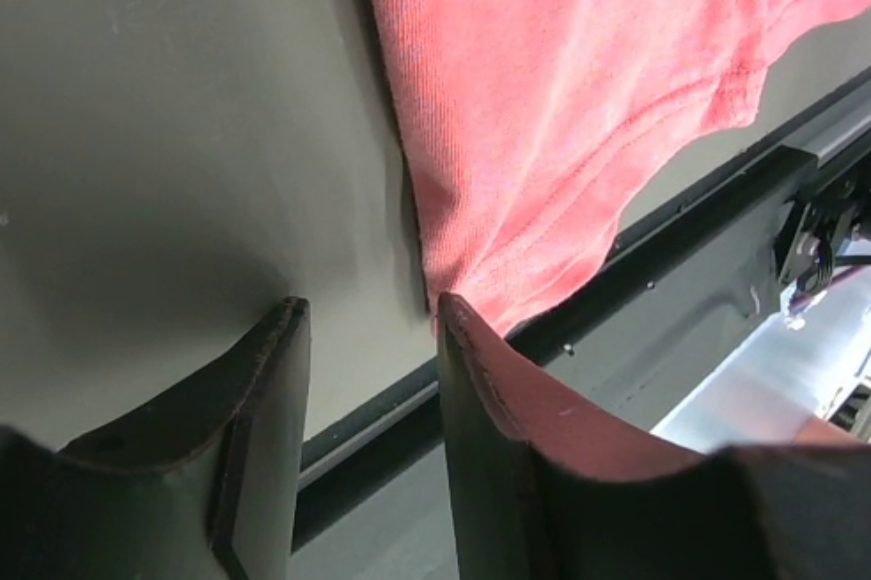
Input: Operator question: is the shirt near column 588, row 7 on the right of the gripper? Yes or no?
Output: yes
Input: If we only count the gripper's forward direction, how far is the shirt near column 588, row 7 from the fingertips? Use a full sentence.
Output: Measured along the approach axis, the fingertips are short of the shirt near column 588, row 7 by 58 mm.
